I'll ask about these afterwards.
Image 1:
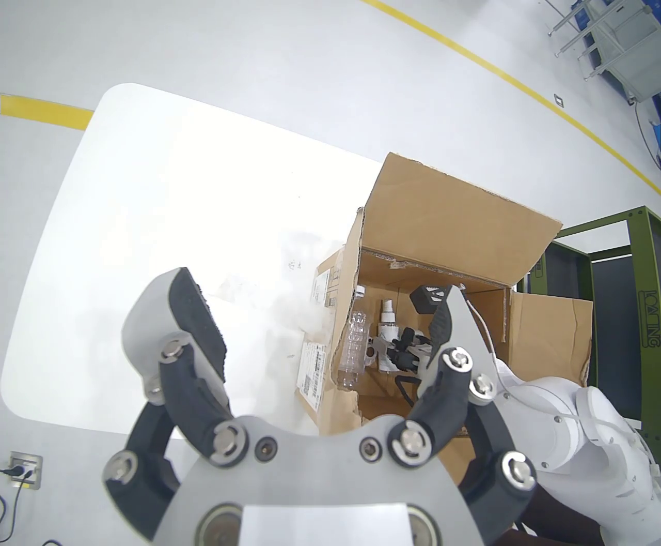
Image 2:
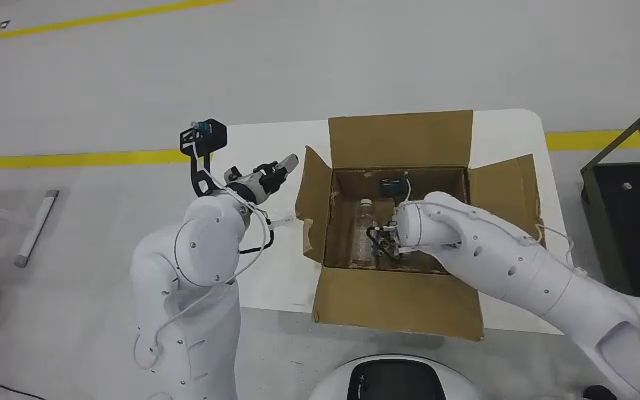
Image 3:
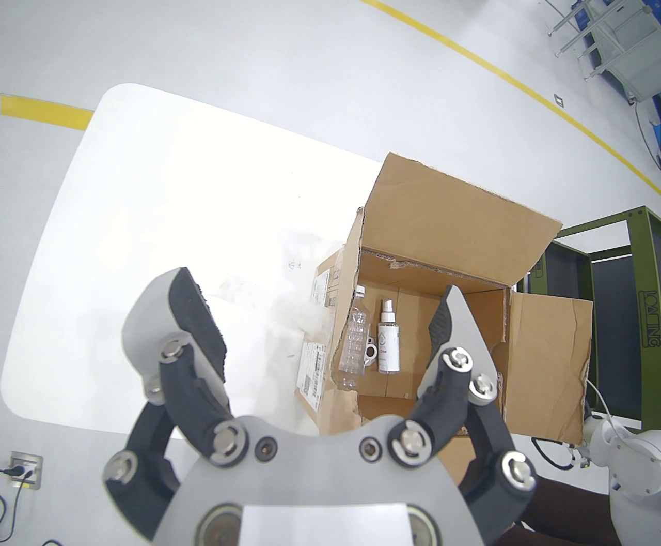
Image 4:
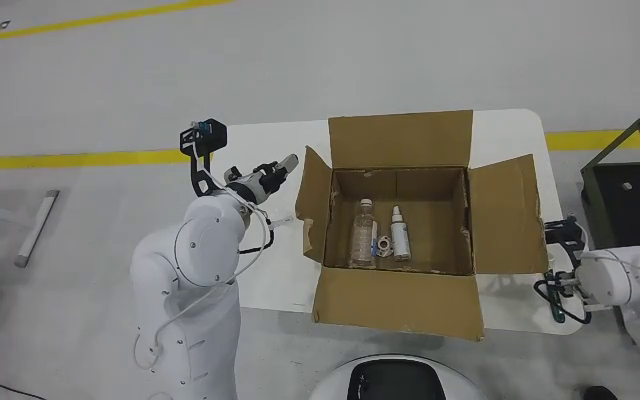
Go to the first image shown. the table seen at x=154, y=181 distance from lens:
16.5 inches
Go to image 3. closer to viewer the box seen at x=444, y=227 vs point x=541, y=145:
the box seen at x=444, y=227
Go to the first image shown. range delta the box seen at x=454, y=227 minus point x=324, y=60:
-38.6 inches
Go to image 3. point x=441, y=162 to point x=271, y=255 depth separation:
38.6 inches
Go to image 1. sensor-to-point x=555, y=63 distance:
85.9 inches
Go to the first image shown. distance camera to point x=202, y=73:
43.3 inches
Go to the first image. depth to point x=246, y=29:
47.3 inches
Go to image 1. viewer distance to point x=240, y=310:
17.0 inches
